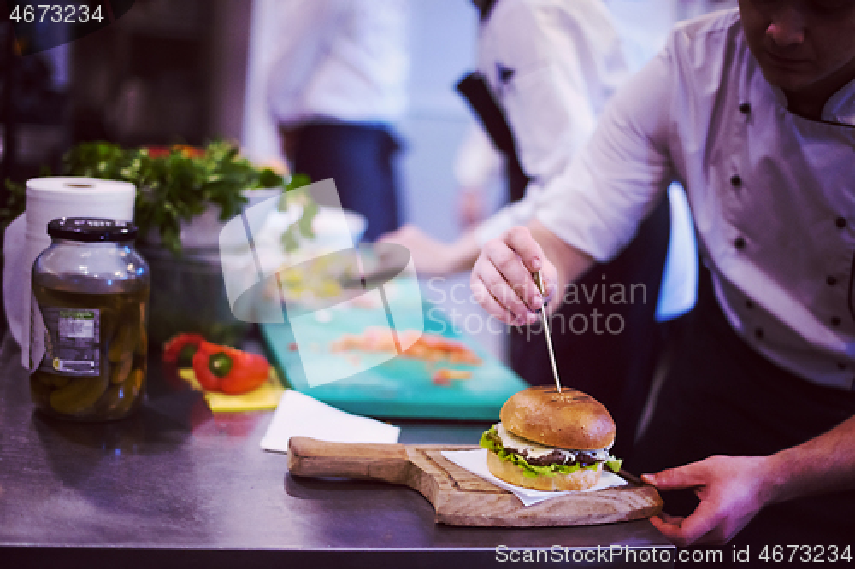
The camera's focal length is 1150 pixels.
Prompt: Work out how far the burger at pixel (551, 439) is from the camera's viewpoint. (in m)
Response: 0.989

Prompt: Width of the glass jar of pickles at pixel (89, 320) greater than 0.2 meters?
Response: No

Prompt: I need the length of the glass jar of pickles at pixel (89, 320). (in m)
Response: 0.182

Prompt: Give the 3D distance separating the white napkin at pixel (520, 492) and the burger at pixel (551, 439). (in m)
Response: 0.058

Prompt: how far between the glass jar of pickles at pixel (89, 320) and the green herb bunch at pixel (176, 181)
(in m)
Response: 0.277

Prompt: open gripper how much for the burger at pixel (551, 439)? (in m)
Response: 0.114

